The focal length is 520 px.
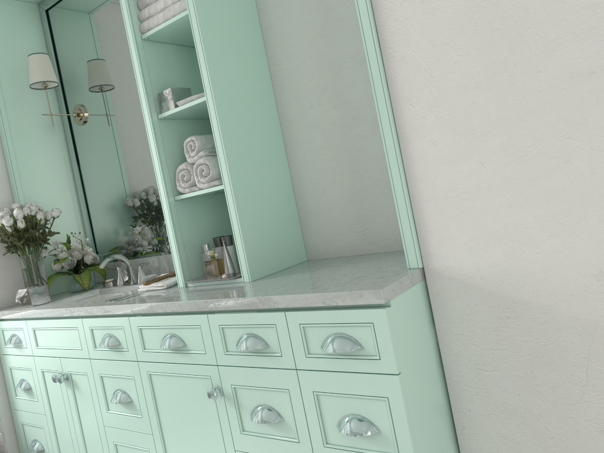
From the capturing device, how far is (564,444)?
1.65m

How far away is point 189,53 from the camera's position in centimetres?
286

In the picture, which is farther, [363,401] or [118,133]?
[118,133]

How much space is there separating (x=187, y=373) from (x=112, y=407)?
0.67m

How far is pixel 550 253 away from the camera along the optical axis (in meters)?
1.60

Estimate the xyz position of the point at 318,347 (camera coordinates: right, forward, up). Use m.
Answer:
(0.06, 1.80, -0.49)

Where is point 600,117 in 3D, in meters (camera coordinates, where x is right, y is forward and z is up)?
(0.84, 1.48, 0.25)

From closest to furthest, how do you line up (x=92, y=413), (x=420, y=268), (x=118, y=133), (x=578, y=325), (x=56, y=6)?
(x=578, y=325) → (x=420, y=268) → (x=92, y=413) → (x=118, y=133) → (x=56, y=6)

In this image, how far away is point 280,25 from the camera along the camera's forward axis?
2.59m

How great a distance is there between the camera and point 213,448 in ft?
7.20

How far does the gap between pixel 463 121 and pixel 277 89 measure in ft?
3.91

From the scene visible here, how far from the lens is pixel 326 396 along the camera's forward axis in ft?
5.92

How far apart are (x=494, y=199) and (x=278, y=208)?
114 cm

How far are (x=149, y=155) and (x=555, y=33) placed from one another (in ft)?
8.09

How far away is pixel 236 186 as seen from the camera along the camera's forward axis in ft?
7.69

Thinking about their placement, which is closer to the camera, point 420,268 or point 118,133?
point 420,268

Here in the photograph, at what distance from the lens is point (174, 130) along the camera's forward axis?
2.69m

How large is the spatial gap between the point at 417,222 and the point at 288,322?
58 cm

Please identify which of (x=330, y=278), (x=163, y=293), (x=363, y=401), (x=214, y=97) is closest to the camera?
(x=363, y=401)

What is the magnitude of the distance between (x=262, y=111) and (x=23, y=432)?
8.20 feet

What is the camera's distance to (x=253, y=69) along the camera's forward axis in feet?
8.39

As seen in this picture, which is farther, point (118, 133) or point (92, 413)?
point (118, 133)

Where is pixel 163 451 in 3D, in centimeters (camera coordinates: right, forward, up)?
(-64, 240, -113)
